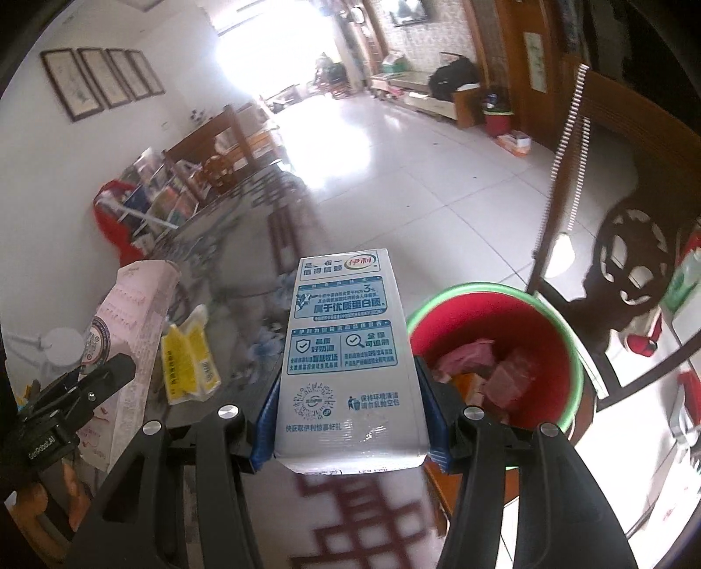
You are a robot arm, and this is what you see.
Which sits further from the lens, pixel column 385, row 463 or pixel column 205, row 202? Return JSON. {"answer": "pixel column 205, row 202"}
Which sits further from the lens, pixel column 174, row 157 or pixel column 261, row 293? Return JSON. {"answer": "pixel column 174, row 157"}
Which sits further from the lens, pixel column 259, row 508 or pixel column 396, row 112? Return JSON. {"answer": "pixel column 396, row 112"}
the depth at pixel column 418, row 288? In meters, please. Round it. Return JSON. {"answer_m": 1.19}
